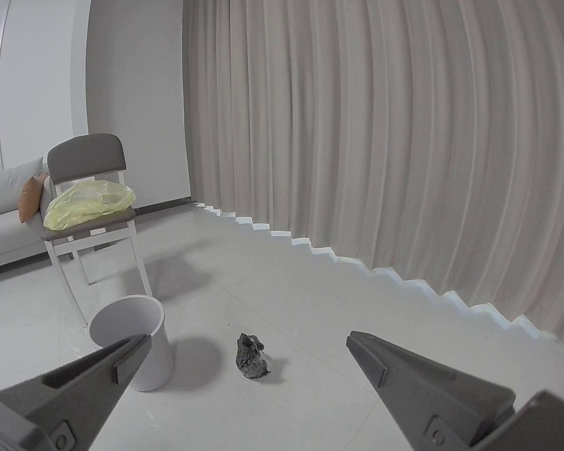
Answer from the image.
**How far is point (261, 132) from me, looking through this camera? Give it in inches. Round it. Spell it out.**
Sixty-one inches.

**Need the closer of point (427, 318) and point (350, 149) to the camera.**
Point (427, 318).

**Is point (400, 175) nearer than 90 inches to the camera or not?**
Yes.

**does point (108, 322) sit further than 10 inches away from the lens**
Yes.

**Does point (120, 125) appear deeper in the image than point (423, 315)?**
Yes.

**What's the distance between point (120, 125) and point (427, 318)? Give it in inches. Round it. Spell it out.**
One hundred thirteen inches.

